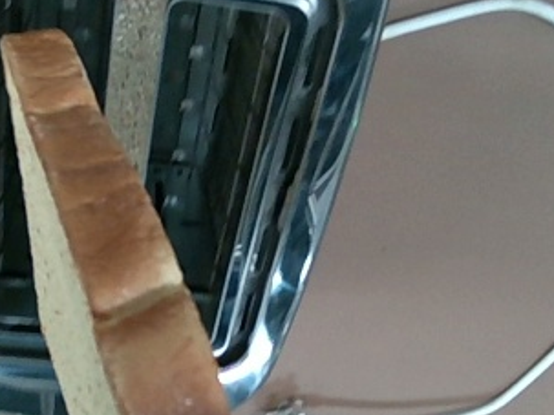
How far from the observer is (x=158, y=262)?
0.393 feet

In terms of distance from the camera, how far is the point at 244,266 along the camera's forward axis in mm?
276

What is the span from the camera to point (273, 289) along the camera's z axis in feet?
0.92

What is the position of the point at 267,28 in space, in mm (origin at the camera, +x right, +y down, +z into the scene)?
(-3, -56, 228)

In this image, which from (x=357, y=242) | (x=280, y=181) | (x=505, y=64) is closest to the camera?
(x=280, y=181)

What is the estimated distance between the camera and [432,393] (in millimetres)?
595

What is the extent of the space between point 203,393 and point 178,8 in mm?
153

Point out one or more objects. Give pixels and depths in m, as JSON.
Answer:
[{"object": "bread", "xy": [106, 317], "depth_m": 0.112}]

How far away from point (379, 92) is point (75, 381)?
320 mm

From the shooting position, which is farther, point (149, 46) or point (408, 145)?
point (408, 145)

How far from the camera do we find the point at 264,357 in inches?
11.83

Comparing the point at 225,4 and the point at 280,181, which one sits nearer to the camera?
the point at 225,4

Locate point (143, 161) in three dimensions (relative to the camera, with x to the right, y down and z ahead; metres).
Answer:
(-0.047, -0.016, 0.248)

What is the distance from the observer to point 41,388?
281mm

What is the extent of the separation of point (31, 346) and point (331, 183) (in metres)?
0.14

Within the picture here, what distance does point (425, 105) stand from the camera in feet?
1.48

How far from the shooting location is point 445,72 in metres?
0.44

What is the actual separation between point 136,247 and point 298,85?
0.417 ft
